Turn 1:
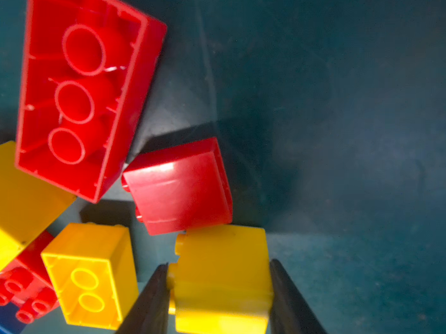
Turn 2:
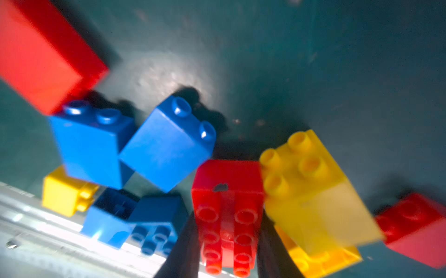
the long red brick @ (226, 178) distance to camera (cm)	7.5
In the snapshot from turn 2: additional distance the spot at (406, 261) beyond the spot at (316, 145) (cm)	5.6
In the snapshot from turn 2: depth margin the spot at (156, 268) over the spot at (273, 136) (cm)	8.4
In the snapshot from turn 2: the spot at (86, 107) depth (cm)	7.8
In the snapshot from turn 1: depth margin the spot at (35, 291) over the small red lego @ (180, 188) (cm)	2.3
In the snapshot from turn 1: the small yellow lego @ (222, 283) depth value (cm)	8.5
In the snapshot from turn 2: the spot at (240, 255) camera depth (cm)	8.6
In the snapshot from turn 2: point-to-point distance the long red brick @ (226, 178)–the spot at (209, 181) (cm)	0.8
